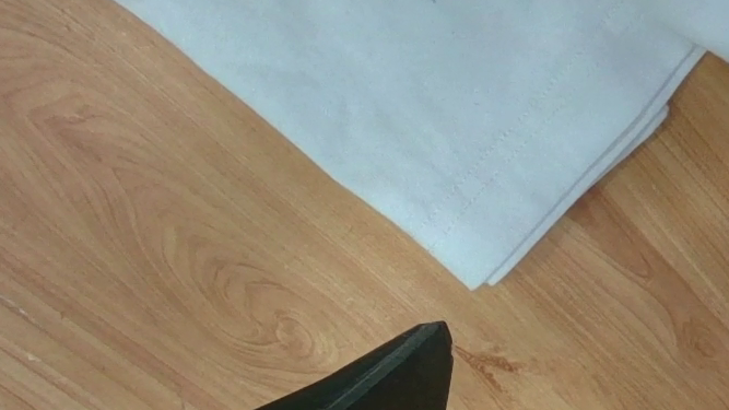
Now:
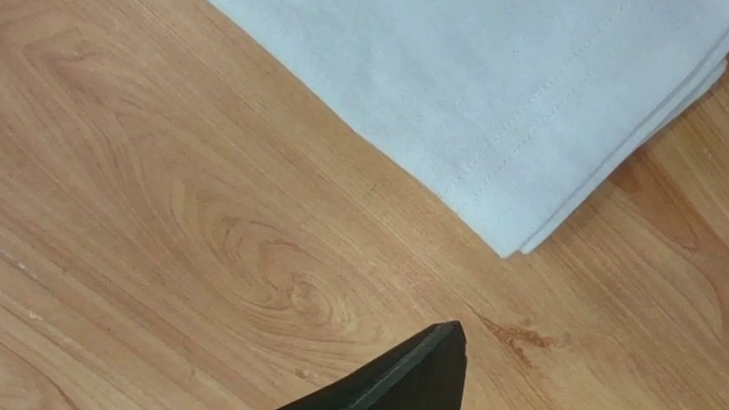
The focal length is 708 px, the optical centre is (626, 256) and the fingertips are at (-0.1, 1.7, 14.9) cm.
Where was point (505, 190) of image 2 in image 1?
[471, 228]
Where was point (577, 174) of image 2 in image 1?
[537, 211]
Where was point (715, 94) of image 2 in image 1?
[659, 136]
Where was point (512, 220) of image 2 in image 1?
[478, 254]
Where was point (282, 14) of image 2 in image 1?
[267, 77]
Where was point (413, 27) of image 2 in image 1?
[385, 86]
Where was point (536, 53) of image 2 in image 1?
[496, 105]
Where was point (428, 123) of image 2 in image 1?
[400, 169]
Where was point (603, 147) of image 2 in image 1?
[560, 186]
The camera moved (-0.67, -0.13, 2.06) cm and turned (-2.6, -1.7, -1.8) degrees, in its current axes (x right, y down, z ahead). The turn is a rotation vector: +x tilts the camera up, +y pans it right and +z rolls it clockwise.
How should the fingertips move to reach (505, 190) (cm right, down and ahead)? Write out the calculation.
Same point in image 1: (471, 228)
Lens distortion: small
With the camera's turn undone = (471, 228) rotated by (2.6, 1.7, 1.8) degrees = (494, 191)
Disparity in x = 494 - 505 = -11 px
Pixels from centre = 494 - 626 = -132 px
Depth = (focal length * move right - pixels from centre * move ahead) / disparity = (708 * (-0.67) - (-132) * 2.06) / (-11) = (-474.36 - (-271.92)) / (-11) = -202.44 / (-11) = 18.4 cm
Right of the camera = (x - centre x) * depth / focal length = (505 - 626) * 18.4 / 708 = -3.1 cm
Down from the camera = (y - centre y) * depth / focal length = (190 - 256) * 18.4 / 708 = -1.7 cm
From the fingertips = (right, down, depth) - fingertips = (-3.1, -1.7, 18.4) - (-0.1, 1.7, 14.9) = (-3.0, -3.4, 3.5) cm
Between the fingers? no
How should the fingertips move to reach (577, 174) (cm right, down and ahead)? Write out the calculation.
Same point in image 1: (537, 211)
Lens distortion: small
With the camera's turn undone = (537, 211) rotated by (2.6, 1.7, 1.8) degrees = (560, 176)
Disparity in x = 560 - 577 = -17 px
Pixels from centre = 560 - 626 = -66 px
Depth = (focal length * move right - pixels from centre * move ahead) / disparity = (708 * (-0.67) - (-66) * 2.06) / (-17) = (-474.36 - (-135.96)) / (-17) = -338.4 / (-17) = 19.9 cm
Right of the camera = (x - centre x) * depth / focal length = (577 - 626) * 19.9 / 708 = -1.4 cm
Down from the camera = (y - centre y) * depth / focal length = (174 - 256) * 19.9 / 708 = -2.3 cm
From the fingertips = (right, down, depth) - fingertips = (-1.4, -2.3, 19.9) - (-0.1, 1.7, 14.9) = (-1.3, -4.0, 5.0) cm
Between the fingers? no
